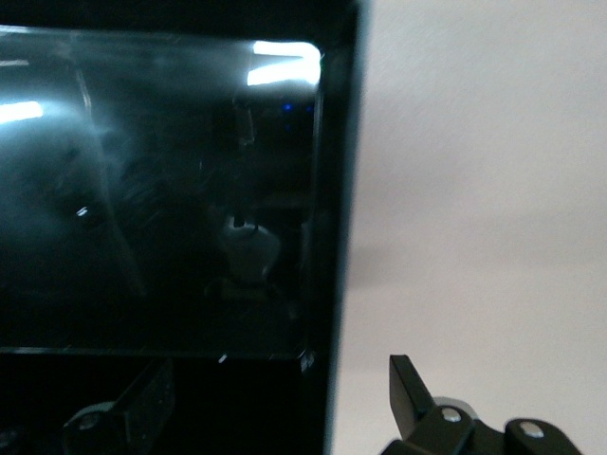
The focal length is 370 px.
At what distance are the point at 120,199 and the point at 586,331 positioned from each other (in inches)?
14.26

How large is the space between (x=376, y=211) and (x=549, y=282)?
145 millimetres

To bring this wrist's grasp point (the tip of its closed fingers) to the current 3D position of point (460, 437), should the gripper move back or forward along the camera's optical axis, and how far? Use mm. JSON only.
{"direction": "back", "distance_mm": 70}

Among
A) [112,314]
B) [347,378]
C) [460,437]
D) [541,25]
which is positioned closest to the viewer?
[460,437]

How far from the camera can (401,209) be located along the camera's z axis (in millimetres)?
249

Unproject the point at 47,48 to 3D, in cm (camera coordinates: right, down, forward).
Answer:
(-15.1, -10.5, 21.2)

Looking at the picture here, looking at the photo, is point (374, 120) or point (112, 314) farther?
point (112, 314)

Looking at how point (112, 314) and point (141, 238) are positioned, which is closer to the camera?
point (141, 238)

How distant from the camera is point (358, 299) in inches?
10.78

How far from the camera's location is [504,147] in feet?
0.774

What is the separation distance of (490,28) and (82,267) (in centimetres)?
30.9

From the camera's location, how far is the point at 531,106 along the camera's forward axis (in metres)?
0.227

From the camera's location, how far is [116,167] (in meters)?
0.238

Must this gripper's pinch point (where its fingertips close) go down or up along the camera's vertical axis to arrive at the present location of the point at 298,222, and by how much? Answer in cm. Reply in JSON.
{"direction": "up", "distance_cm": 6.4}

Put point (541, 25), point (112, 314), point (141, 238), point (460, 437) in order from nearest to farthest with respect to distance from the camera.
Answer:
1. point (460, 437)
2. point (541, 25)
3. point (141, 238)
4. point (112, 314)

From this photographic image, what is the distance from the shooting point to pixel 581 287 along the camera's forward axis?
0.894ft

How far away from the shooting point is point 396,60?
0.218 m

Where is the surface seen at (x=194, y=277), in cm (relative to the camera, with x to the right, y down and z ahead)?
(-8.1, 3.5, 26.6)

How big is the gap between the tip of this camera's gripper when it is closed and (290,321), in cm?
11.6

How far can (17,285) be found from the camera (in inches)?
10.49

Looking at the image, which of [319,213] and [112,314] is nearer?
[319,213]

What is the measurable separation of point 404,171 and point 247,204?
107mm

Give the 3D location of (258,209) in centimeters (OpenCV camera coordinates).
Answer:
(-3.2, -1.3, 24.9)

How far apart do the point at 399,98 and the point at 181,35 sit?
0.441 feet

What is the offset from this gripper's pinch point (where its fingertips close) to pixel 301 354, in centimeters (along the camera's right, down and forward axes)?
(0.7, 4.0, 12.5)

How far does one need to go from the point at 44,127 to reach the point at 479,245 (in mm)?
299

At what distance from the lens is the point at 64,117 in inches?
8.90
